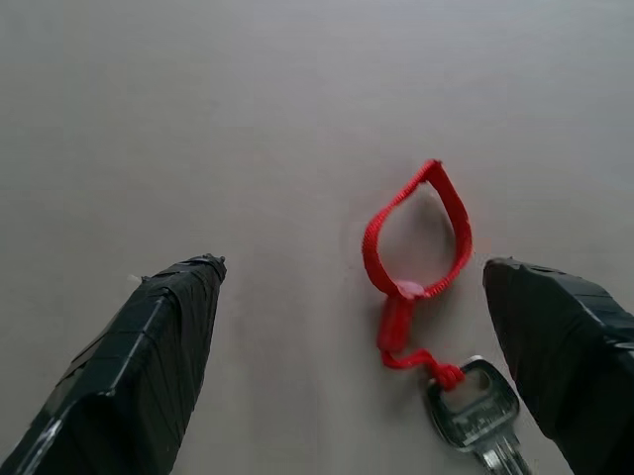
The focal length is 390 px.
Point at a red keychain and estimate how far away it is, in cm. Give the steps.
Pixel: (403, 292)
Endpoints: (367, 270), (456, 276)
Apparent span = sqrt((456 - 367)^2 + (276 - 270)^2) = 89 px
Physical span: about 2.8 cm
Distance from the camera = focal length * physical span / apparent span = 390 * 2.8 / 89 = 12.3 cm
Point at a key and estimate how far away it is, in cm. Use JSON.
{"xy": [474, 416], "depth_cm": 11.1}
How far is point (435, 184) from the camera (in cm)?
13.6
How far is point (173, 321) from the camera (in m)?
0.070
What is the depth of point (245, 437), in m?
0.110
